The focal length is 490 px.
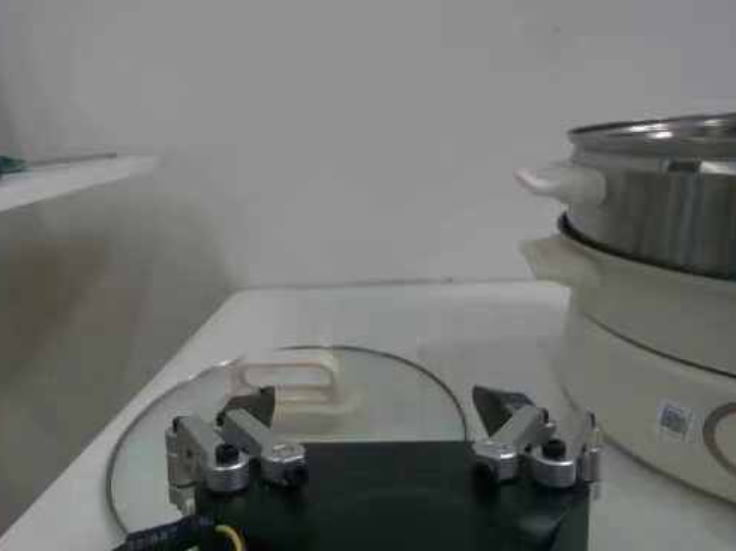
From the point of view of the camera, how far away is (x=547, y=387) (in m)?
0.446

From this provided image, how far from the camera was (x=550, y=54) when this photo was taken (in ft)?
2.025

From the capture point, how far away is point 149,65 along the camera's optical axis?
652 millimetres

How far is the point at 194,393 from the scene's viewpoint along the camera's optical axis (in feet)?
1.515

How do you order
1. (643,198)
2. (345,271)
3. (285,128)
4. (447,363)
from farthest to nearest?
(345,271) > (285,128) > (447,363) > (643,198)

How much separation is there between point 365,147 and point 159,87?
292mm

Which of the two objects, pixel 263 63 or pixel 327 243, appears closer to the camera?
pixel 263 63

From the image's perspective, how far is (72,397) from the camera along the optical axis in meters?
0.824

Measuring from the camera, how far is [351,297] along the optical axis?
68.3cm

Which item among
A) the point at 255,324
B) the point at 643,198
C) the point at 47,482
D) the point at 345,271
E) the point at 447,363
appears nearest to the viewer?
the point at 643,198

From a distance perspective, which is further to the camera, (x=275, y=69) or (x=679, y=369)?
(x=275, y=69)

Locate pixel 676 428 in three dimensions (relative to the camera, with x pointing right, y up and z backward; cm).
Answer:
(19.2, -9.6, -31.1)

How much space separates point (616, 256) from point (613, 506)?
6.21 inches

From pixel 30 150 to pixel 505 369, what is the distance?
71.8 centimetres

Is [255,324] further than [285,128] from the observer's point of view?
No

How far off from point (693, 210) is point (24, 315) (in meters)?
0.904

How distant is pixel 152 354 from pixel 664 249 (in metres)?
0.737

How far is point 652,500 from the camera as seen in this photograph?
1.036 ft

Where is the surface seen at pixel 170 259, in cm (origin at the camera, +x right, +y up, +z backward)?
(-30.2, 2.4, -73.6)

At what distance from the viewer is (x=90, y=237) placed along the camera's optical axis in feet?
2.404

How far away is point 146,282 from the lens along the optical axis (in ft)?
2.461

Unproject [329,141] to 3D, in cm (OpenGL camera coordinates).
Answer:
(-5.4, 18.2, -66.8)

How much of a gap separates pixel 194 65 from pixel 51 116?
22.7cm
